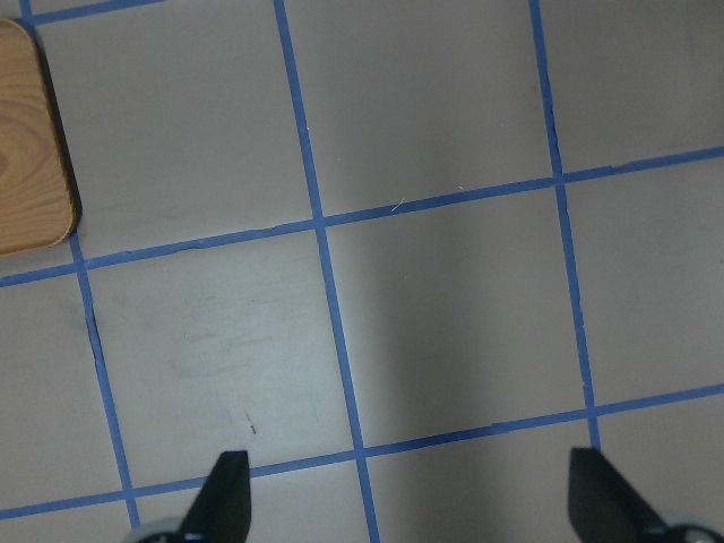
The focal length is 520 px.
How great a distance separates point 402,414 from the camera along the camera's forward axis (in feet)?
1.754

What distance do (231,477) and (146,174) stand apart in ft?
1.475

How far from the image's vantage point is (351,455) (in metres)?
0.537

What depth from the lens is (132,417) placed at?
532 millimetres

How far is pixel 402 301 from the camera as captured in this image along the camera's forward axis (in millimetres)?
526

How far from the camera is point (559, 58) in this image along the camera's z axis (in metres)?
0.509

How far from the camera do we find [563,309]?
1.732 feet

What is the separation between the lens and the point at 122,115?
0.509 metres

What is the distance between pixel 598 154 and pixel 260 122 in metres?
0.334

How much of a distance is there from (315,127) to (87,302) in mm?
286

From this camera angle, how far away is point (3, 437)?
0.532m

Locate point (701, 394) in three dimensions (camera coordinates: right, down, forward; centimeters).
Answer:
(34.5, 12.7, 53.7)

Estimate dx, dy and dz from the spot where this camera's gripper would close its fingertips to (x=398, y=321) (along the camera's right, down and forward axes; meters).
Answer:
(0.020, -0.007, 0.367)

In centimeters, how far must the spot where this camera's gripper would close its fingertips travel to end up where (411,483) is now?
41.4

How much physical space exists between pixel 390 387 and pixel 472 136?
0.865 ft

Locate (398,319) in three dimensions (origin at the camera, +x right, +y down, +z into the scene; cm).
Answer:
(3.2, 4.9, 52.7)

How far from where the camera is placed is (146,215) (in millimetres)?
516

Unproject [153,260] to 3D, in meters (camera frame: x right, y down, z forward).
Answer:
(-0.212, -0.010, 0.520)

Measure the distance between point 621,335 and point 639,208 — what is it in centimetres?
12.9

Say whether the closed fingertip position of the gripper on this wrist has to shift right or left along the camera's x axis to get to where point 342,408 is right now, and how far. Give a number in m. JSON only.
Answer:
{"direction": "left", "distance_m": 0.037}

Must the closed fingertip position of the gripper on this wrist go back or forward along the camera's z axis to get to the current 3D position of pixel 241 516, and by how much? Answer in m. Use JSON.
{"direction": "back", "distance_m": 0.024}

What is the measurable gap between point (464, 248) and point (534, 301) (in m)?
0.089
